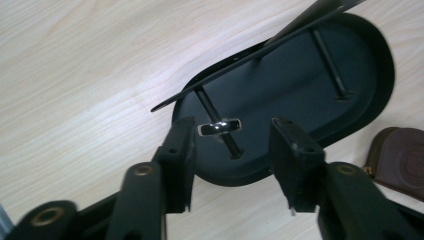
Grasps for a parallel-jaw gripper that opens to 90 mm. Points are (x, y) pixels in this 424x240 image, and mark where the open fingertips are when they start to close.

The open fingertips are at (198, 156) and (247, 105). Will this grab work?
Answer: Yes

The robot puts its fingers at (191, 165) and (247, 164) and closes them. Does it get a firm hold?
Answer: No

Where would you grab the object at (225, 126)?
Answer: [[212, 152], [240, 111]]

